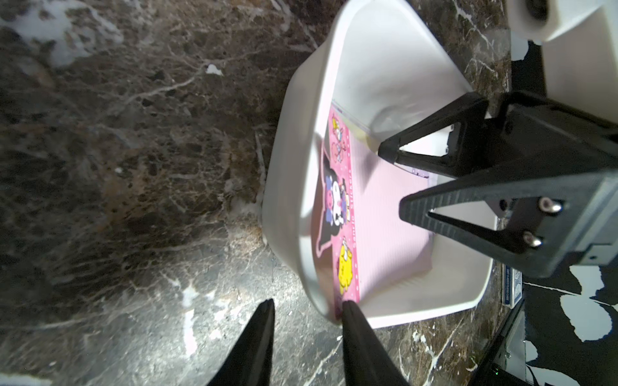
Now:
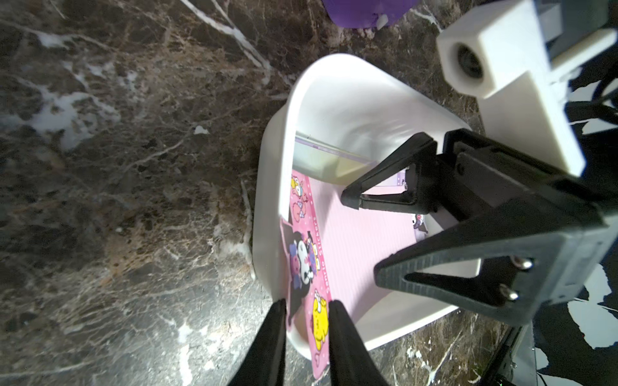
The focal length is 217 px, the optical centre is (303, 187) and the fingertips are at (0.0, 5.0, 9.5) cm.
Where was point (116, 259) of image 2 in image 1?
[114, 204]
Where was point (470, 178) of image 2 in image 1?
[517, 135]
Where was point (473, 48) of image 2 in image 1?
out of view
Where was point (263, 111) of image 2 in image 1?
[281, 60]
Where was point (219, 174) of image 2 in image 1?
[232, 123]
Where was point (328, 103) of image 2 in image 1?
[359, 64]
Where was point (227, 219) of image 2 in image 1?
[240, 174]
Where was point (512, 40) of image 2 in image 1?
out of view
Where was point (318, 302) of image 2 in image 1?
[345, 250]
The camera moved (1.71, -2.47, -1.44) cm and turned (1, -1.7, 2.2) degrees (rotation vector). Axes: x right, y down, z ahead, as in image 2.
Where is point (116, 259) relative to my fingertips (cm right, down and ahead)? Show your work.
In image 1: (114, 204)
Lens distortion: small
With the camera's turn undone = (114, 204) rotated by (-1, 1.7, -2.2) degrees = (126, 214)
Shift in y = 214 - 259 = -45 px
Pixels from centre = 214 - 187 = 27 px
Depth = (focal length * move down - pixels from centre * move ahead) / shift = (217 * (-2.47) - 27 * (-1.44)) / (-45) = (-535.99 - (-38.88)) / (-45) = -497.11 / (-45) = 11.0 cm
Right of the camera ~ -9.5 cm
Down from the camera ~ 3.5 cm
From the fingertips = (right, down, depth) - fingertips = (-9.5, 3.5, 11.0) - (0.0, 5.0, 9.5) = (-9.5, -1.5, 1.5) cm
Between the fingers? no
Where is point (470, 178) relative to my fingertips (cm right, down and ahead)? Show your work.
In image 1: (517, 135)
Lens distortion: small
With the camera's turn undone = (517, 135) rotated by (-1, 1.7, -2.2) degrees = (527, 129)
Shift in x = 527 - 470 = 57 px
Pixels from centre = 527 - 303 = 224 px
Depth = (focal length * move right - pixels from centre * move ahead) / shift = (217 * 1.71 - 224 * (-1.44)) / 57 = (371.07 - (-322.56)) / 57 = 693.63 / 57 = 12.2 cm
Right of the camera = (x - centre x) * depth / focal length = (470 - 303) * 12.2 / 217 = 9.4 cm
Down from the camera = (y - centre y) * depth / focal length = (178 - 187) * 12.2 / 217 = -0.5 cm
From the fingertips = (right, down, depth) - fingertips = (9.4, -0.5, 12.2) - (0.0, 5.0, 9.5) = (9.4, -5.5, 2.7) cm
Between the fingers? no
